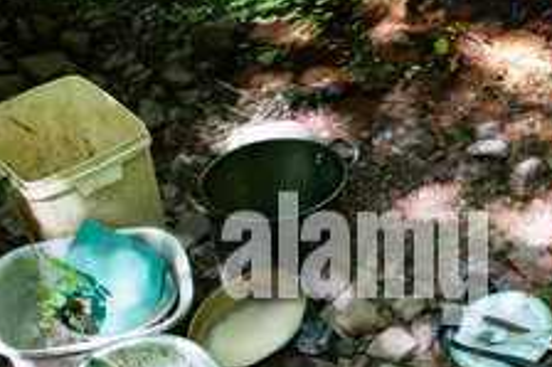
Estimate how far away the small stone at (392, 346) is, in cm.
311.5
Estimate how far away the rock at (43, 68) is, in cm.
443.4
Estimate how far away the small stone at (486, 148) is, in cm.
377.9
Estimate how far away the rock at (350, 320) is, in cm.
320.7
